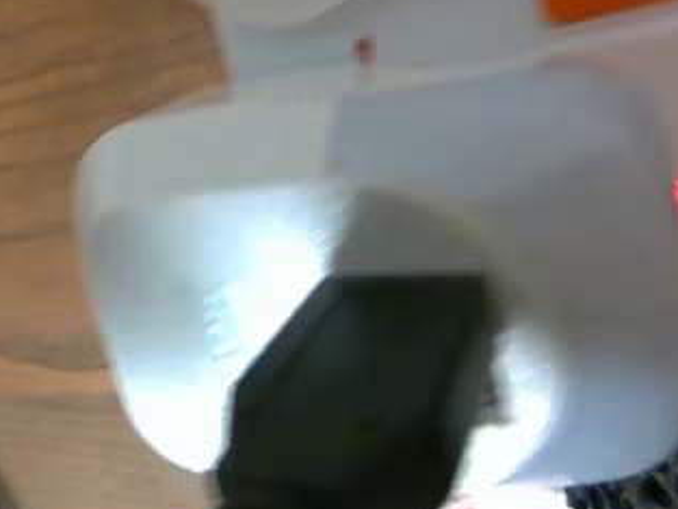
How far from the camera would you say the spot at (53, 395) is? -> 18.8 cm.
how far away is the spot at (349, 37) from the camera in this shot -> About 9.4 cm.
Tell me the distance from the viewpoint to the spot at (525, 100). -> The spot at (525, 100) sits about 7.0 cm away.
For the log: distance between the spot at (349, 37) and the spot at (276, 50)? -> It's about 1.1 cm.
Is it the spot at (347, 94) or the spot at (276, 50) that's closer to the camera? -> The nearer one is the spot at (347, 94).
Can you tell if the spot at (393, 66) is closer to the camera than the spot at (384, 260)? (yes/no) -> no
